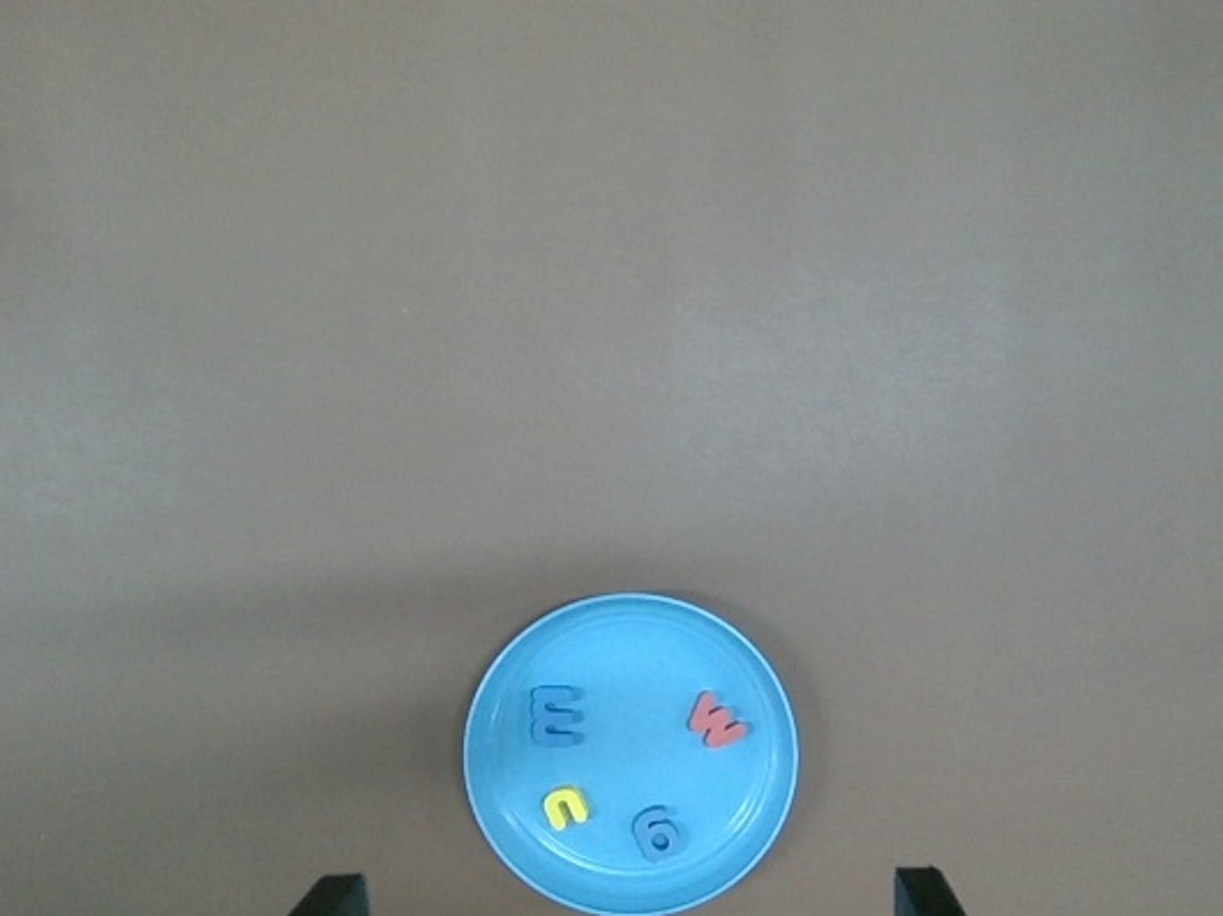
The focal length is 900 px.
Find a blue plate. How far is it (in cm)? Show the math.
Pixel: (628, 748)
Endpoints: (464, 755), (797, 755)
Size in pixels = 797 - 464 = 333 px
Physical size ≈ 19.7 cm
Distance = focal length * physical size / size in pixels = 900 * 19.7 / 333 = 53.2 cm
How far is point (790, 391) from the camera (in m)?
0.531
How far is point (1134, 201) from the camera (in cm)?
52.4
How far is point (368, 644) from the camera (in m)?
0.542
